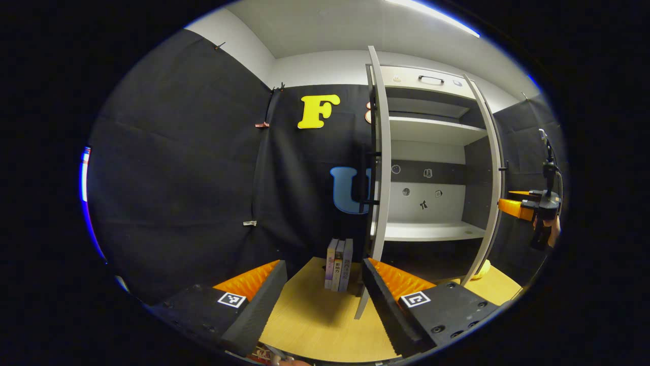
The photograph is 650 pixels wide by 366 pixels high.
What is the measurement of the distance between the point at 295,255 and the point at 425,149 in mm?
1062

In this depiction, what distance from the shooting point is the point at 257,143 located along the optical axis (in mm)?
913

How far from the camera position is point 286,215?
981 millimetres

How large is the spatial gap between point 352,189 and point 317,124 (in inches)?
20.50

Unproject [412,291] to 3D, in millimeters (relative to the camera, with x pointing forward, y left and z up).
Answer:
(73, -58, -79)

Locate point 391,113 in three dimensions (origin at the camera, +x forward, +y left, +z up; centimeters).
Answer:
(73.4, -36.1, 43.3)

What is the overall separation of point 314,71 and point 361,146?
2.733ft

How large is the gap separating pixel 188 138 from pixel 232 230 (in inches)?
22.01

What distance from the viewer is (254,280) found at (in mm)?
97

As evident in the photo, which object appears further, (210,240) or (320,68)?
(320,68)

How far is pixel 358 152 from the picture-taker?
95.5cm

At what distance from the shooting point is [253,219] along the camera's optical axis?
89.7 centimetres

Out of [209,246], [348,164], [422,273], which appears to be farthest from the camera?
[348,164]

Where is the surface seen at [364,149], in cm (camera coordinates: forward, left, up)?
(95.0, -24.8, 24.7)

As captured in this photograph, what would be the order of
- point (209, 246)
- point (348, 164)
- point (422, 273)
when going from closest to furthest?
point (422, 273), point (209, 246), point (348, 164)

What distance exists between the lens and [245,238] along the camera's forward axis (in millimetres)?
816

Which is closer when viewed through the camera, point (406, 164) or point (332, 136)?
point (406, 164)

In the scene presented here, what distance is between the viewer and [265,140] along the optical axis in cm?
93.1

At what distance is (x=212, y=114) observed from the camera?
22.17 inches

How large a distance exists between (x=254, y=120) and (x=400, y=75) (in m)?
0.841

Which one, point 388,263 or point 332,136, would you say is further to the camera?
point 332,136

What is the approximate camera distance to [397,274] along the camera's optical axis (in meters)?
0.101

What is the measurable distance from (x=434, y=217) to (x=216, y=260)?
3.714 feet
